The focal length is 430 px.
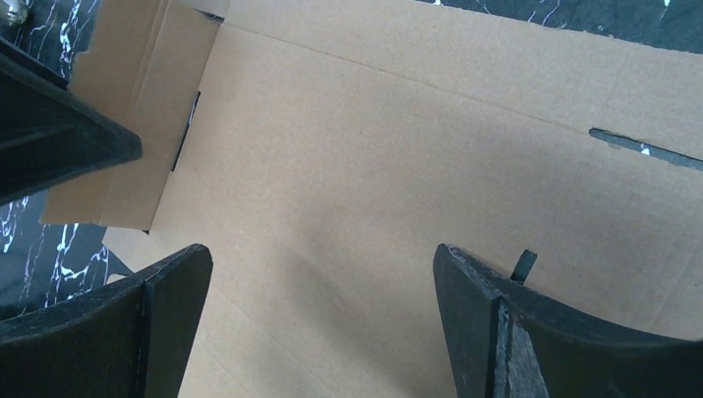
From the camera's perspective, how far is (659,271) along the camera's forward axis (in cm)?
12.1

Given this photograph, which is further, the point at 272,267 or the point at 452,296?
the point at 272,267

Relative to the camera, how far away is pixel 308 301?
186mm

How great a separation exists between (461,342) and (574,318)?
4.2cm

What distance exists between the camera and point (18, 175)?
0.581 feet

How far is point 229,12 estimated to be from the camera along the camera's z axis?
0.235m

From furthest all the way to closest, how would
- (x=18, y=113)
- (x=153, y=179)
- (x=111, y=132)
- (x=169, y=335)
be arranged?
(x=153, y=179), (x=111, y=132), (x=18, y=113), (x=169, y=335)

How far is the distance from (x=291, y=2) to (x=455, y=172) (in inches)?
4.82

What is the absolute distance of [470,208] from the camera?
15.2 centimetres

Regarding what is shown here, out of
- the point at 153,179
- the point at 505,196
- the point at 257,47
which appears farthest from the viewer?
the point at 153,179

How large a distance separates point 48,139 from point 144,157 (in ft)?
0.194

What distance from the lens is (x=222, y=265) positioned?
0.716ft

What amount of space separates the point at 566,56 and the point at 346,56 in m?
0.088

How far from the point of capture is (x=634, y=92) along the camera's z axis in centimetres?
12.9

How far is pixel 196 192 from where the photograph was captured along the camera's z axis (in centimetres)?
23.6

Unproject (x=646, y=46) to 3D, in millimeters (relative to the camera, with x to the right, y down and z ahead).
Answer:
(88, -45, 128)

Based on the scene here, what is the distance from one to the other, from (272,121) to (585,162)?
0.137 metres

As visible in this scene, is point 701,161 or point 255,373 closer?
point 701,161

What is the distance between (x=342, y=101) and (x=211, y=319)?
130mm

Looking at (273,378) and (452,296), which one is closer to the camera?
(452,296)

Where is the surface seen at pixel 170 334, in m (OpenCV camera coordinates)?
(-0.049, 0.036, 0.112)

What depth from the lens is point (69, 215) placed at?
0.221 metres

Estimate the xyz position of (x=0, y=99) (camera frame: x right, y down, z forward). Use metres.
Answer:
(-0.137, -0.039, 0.162)
